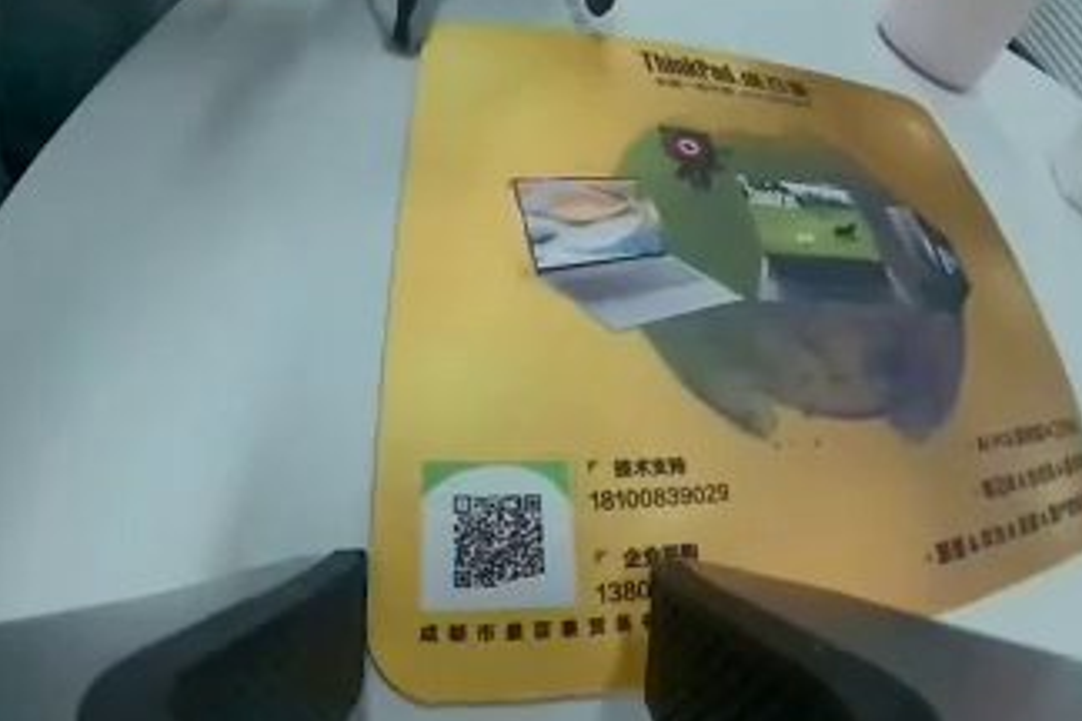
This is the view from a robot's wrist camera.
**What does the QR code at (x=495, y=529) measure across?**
21 millimeters

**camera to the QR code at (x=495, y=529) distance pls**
115 millimeters

